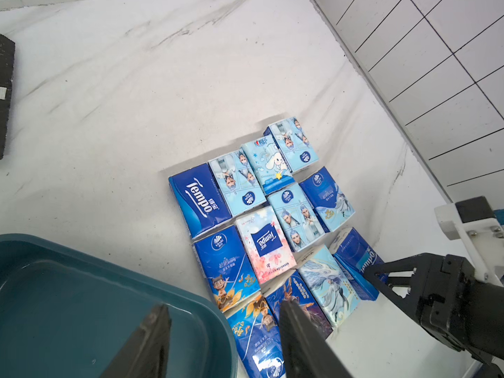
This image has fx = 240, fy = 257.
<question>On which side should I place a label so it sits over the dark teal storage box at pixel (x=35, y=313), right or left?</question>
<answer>left</answer>
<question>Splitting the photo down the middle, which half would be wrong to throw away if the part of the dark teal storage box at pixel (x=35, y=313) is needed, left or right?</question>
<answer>left</answer>
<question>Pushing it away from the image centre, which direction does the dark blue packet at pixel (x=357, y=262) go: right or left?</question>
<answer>right</answer>
